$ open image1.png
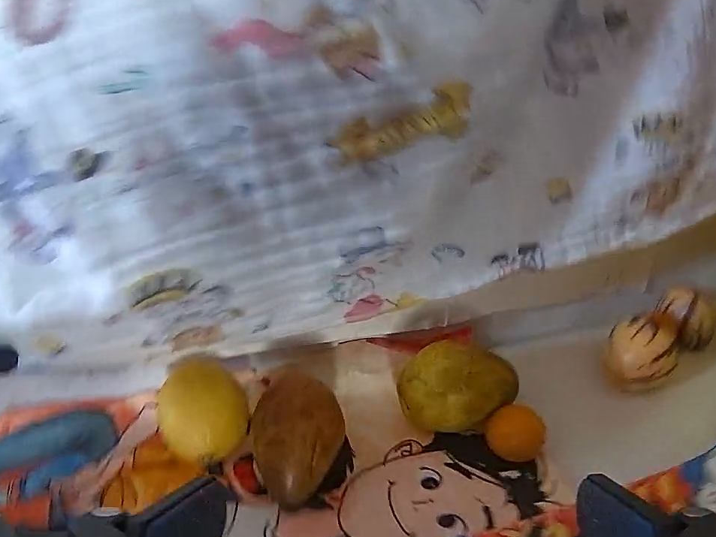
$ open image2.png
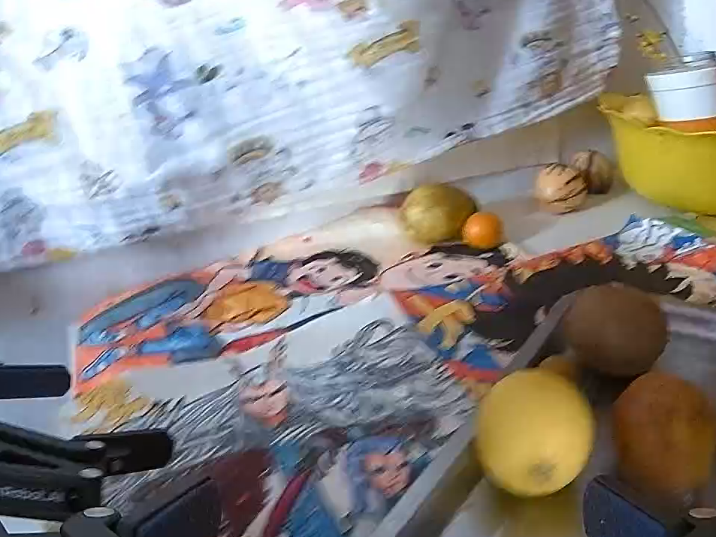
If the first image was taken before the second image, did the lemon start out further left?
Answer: yes
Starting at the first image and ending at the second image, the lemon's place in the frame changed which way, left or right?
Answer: right
